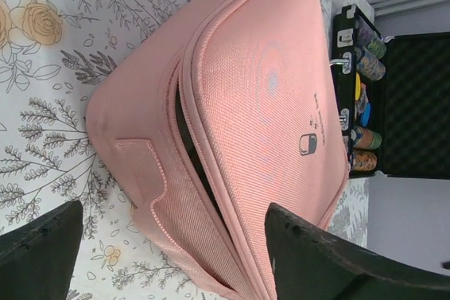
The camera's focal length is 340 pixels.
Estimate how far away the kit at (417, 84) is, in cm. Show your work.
True span ≈ 30.0 cm
Edge pixels: (415, 178), (419, 34)
Apparent span = sqrt((419 - 415)^2 + (178 - 34)^2) = 144 px
Depth = focal length * true span / apparent span = 340 * 30.0 / 144 = 70.8 cm
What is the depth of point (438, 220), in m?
0.755
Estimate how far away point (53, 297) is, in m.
0.116
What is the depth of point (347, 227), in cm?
71.6
